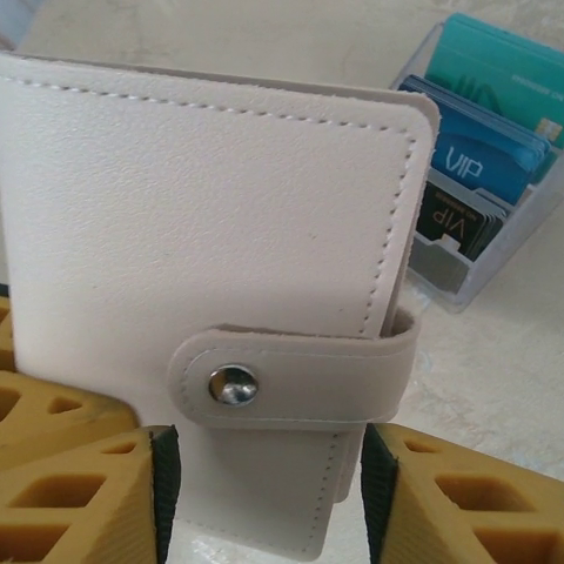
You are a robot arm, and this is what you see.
Find the displacement vector from the gripper fingertips to the teal card, in mm, with components along the camera axes, x right, y down, z forward.

(135, -127, 130)

